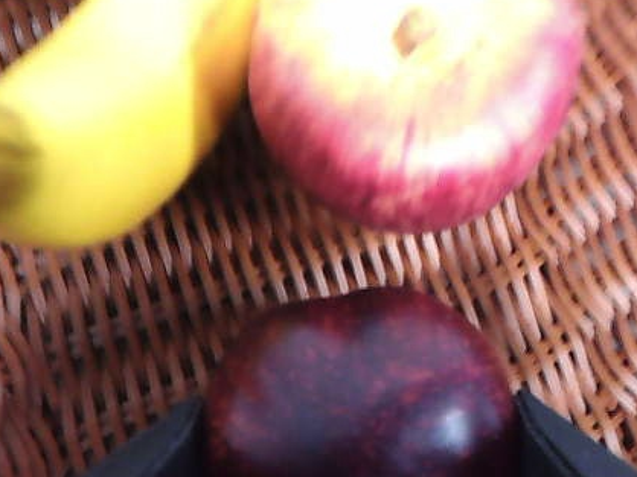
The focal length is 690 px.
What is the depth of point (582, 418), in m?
0.176
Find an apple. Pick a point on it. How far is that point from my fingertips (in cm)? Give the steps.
Where the fingertips would meet: pixel (366, 414), depth: about 12.3 cm
Apple: pixel (360, 451), depth: about 10.6 cm
Ahead = object depth - fingertip depth = 10.6 - 12.3 = -1.7 cm
Right of the fingertips: about -0.1 cm
Down from the fingertips: about 0.2 cm
Distance = sqrt(ahead^2 + right^2 + down^2) = sqrt((-1.7)^2 + (-0.1)^2 + 0.2^2) = 1.7 cm
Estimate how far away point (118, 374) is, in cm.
16.7
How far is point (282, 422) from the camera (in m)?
0.109
